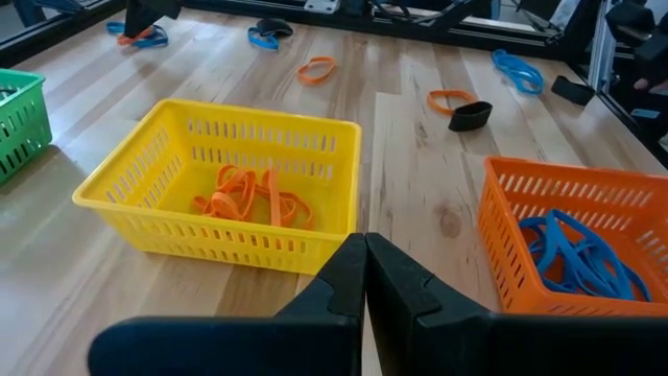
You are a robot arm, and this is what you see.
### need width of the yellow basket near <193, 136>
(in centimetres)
15.0

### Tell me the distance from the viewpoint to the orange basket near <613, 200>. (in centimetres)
25.5

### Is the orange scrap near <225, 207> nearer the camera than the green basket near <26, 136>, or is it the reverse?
orange scrap

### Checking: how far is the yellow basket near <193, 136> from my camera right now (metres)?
0.266

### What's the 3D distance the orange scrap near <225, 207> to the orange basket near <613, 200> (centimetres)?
28.4

